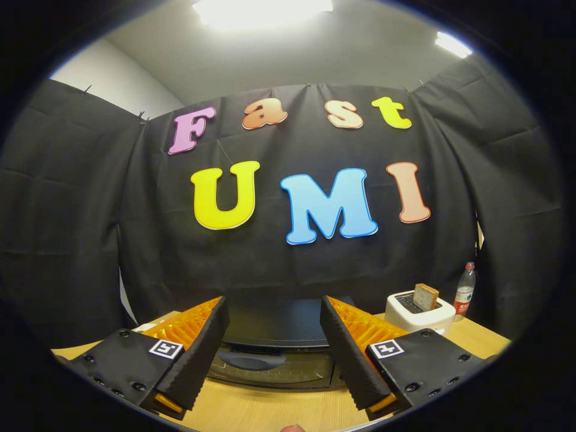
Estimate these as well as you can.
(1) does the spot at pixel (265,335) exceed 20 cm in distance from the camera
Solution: yes
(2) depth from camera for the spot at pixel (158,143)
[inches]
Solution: Around 37.4 in.
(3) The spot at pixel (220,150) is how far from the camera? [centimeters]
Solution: Close to 86.6 cm.
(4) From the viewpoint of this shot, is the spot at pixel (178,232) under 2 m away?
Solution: yes
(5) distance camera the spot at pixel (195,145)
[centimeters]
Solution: 90.2 cm from the camera.
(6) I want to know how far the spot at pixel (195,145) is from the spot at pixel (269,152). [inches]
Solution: Somewhere around 16.7 in.
